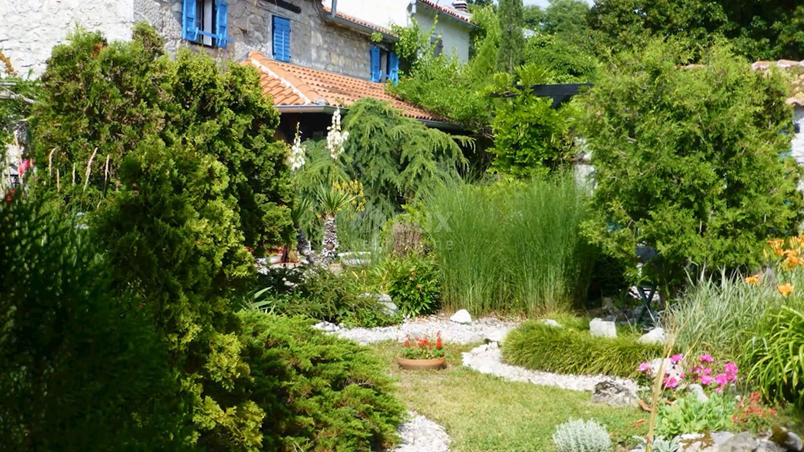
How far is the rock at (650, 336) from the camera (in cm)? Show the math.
Endpoints: (638, 338), (665, 340)
Actual span ≈ 23.8 cm
Apparent span = √((665 − 638)² + (340 − 338)²) = 27 px
Focal length ≈ 760 px
Distance from the camera = focal length × actual span / apparent span = 760 × 23.8 / 27 = 669.9 cm
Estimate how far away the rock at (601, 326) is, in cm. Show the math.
Endpoints: (589, 326), (616, 330)
Actual span ≈ 26.2 cm
Apparent span = √((616 − 589)² + (330 − 326)²) = 27 px
Distance from the camera = focal length × actual span / apparent span = 760 × 26.2 / 27 = 737.5 cm
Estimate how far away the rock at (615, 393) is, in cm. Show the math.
Endpoints: (593, 389), (639, 400)
Actual span ≈ 36.3 cm
Apparent span = √((639 − 593)² + (400 − 389)²) = 47 px
Distance from the camera = focal length × actual span / apparent span = 760 × 36.3 / 47 = 587.0 cm
